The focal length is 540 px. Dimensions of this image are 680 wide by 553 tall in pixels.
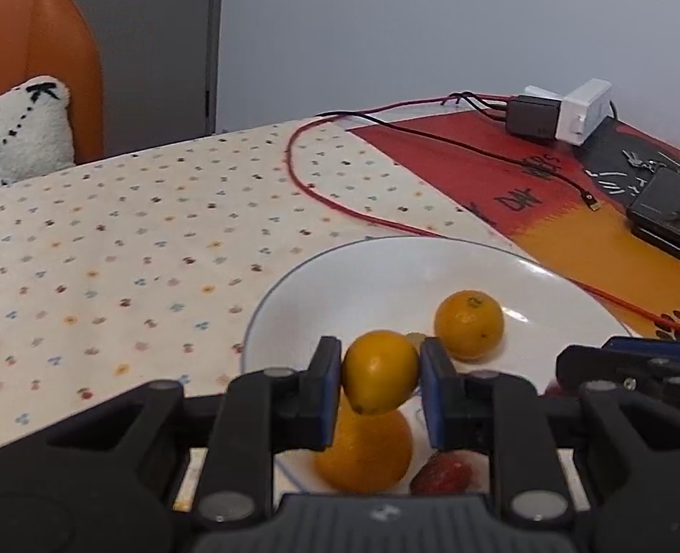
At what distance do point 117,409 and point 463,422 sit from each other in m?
0.068

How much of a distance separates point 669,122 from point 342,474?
0.770 m

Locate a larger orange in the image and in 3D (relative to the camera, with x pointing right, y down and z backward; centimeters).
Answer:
(365,452), at (0.9, 6.9, -20.1)

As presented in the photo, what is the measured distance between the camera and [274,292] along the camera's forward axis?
0.269 m

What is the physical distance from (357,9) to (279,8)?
0.370 metres

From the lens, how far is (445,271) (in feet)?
1.047

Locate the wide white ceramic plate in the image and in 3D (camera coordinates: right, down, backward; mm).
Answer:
[361, 275], at (12, -1, -305)

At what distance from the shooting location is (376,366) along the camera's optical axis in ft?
0.466

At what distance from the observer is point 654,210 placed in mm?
442

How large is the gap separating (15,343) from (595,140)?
676mm

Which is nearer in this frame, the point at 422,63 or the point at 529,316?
the point at 529,316

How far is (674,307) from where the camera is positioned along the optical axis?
1.176ft

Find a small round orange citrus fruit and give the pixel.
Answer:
[379,369]

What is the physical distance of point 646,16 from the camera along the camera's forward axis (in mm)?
651

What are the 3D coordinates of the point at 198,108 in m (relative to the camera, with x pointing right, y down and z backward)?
(-0.552, -0.628, -1.926)

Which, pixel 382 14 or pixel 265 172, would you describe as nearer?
pixel 265 172

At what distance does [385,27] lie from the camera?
44.04 inches

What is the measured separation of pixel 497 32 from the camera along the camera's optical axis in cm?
89.2

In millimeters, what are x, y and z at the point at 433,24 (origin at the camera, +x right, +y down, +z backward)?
(189, -520, -1008)

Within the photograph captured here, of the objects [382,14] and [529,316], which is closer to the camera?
[529,316]
